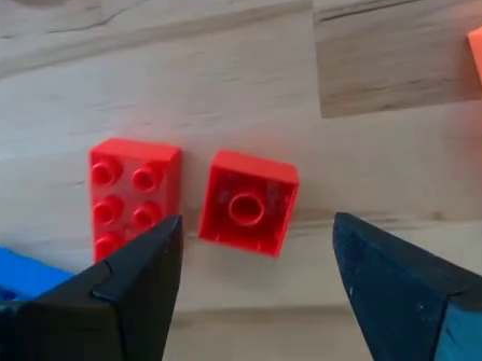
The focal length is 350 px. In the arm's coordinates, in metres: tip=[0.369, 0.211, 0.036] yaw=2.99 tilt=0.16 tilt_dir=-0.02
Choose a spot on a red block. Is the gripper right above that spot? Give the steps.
Red block: at (251, 182)
Spot straight below the gripper: (267, 195)
Error right in the picture ~ -0.007 m
Error up in the picture ~ 0.004 m
Picture right, in the arm's axes = (cos(yaw), sin(yaw)) = (cos(2.99), sin(2.99)) = (-0.989, 0.151)
Picture up, in the arm's axes = (-sin(yaw), cos(yaw)) = (-0.151, -0.989)
Move = error right * picture right + error up * picture up = -0.007 * (-0.989, 0.151) + 0.004 * (-0.151, -0.989) = (0.006, -0.005) m
New position = tip + move = (0.369, 0.211) + (0.006, -0.005) = (0.375, 0.206) m
Length of the move = sqrt(0.006**2 + (-0.005)**2) = 0.008 m
Lined up (within 0.02 m)? 0.008 < 0.02, so yes
